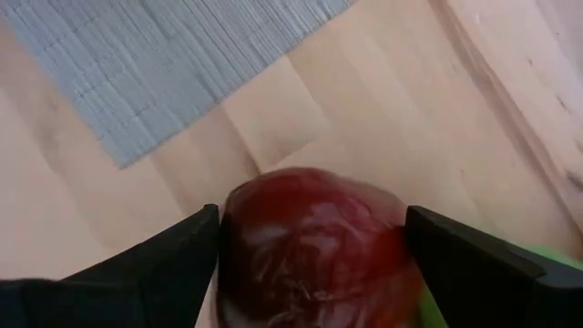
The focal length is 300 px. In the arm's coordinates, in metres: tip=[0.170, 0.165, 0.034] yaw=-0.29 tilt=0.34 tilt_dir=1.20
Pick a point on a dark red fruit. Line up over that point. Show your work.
Dark red fruit: pixel (313, 246)
Going straight down, the gripper lands at: (319, 215)
Offset right in the image ≈ -0.005 m
Offset up in the image ≈ -0.006 m
Image right, in the arm's axes = (cos(yaw), sin(yaw)) = (cos(-0.29), sin(-0.29)) = (0.958, -0.286)
Image up, in the arm's axes = (-sin(yaw), cos(yaw)) = (0.286, 0.958)
Move = offset right · image right + offset up · image up = -0.005 · (0.958, -0.286) + (-0.006) · (0.286, 0.958) = (-0.007, -0.004) m
New position = tip + move = (0.170, 0.165) + (-0.007, -0.004) = (0.163, 0.161) m
Distance to move = √((-0.007)² + (-0.004)²) = 0.008 m
Lined up already (within 0.02 m)? 0.008 < 0.02, so yes
